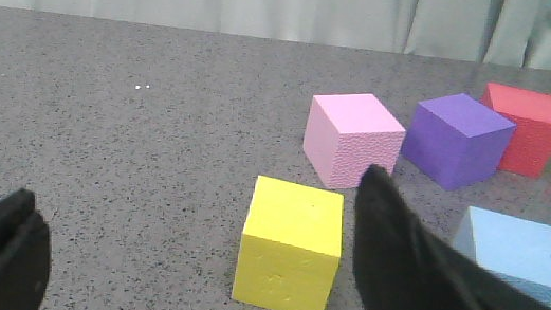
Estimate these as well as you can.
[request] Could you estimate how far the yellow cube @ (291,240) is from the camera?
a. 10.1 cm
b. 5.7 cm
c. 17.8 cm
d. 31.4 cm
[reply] d.
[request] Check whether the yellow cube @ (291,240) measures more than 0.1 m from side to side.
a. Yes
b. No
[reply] b.
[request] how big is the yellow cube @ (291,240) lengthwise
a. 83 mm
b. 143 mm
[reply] a.
